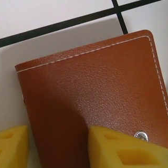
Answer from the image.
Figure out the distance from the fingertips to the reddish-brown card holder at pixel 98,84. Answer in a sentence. Measured from the fingertips, the reddish-brown card holder at pixel 98,84 is 0.030 m away.
